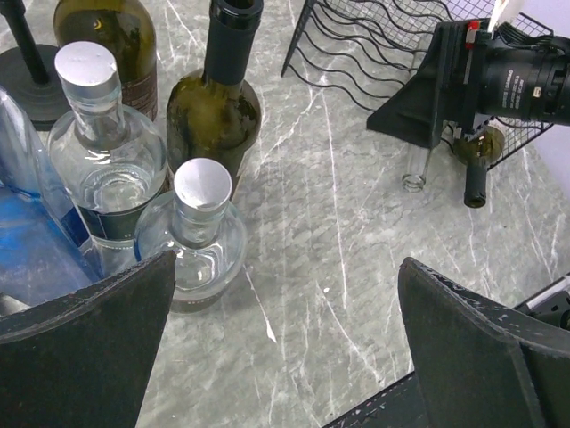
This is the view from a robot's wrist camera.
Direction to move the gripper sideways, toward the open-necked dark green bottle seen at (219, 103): left.
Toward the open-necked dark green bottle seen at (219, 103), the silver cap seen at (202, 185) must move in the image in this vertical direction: up.
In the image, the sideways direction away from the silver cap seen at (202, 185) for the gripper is right.
